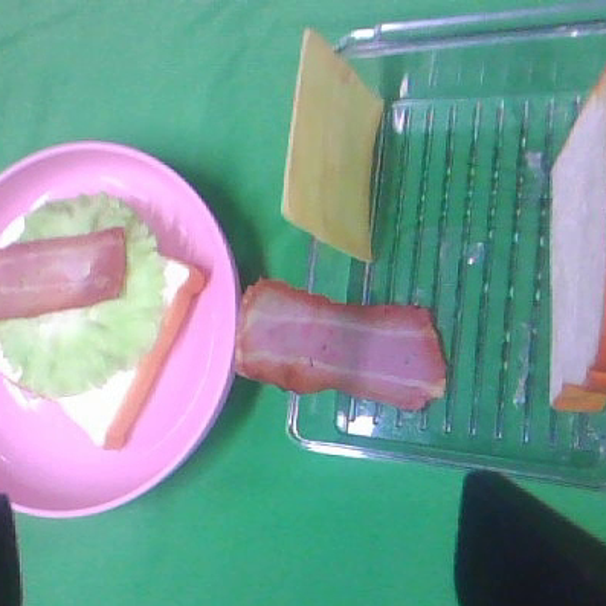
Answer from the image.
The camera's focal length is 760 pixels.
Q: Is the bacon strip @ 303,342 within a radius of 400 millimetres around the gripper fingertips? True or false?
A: True
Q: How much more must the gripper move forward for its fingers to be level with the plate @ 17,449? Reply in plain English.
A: Still 293 millimetres.
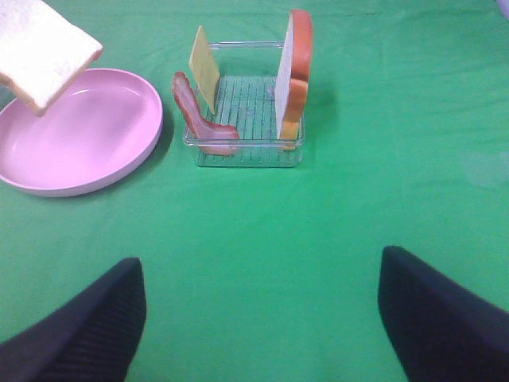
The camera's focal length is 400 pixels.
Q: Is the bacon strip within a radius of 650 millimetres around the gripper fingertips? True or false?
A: True
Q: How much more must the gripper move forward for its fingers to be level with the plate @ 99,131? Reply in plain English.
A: Still 399 millimetres.
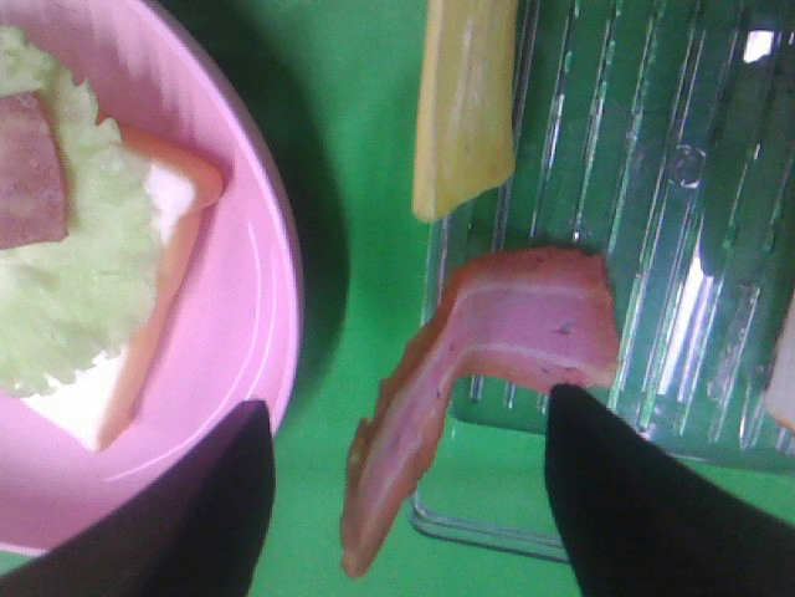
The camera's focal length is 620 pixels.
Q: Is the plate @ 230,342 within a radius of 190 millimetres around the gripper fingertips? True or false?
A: True
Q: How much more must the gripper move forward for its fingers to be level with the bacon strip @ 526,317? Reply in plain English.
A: Still 74 millimetres.
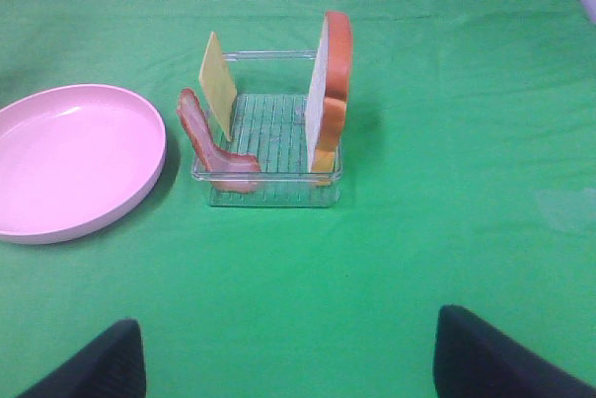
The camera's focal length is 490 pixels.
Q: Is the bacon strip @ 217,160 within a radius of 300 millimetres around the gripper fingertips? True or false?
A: False
